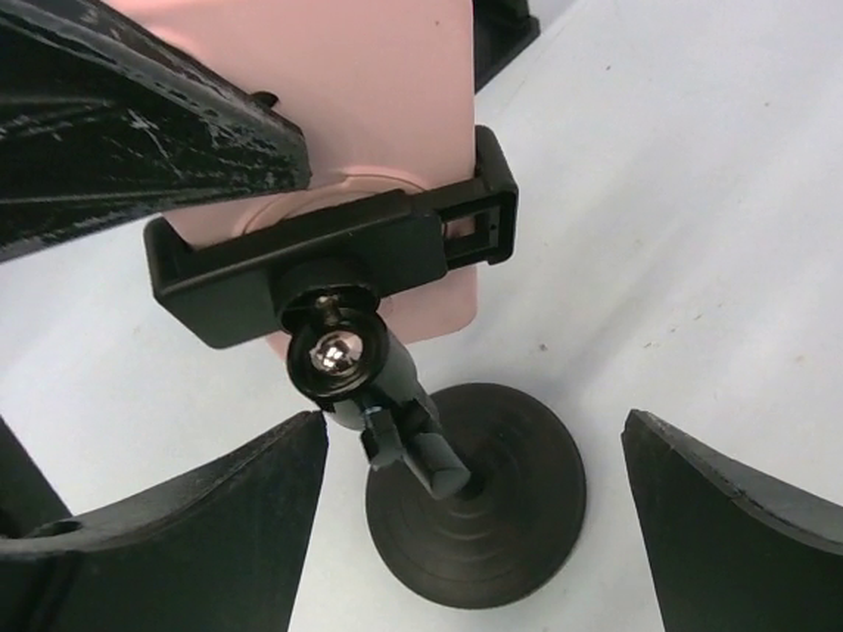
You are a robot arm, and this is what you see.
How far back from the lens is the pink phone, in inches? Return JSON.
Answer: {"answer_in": 4.4}
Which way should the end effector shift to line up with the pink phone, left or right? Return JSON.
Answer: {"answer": "left"}
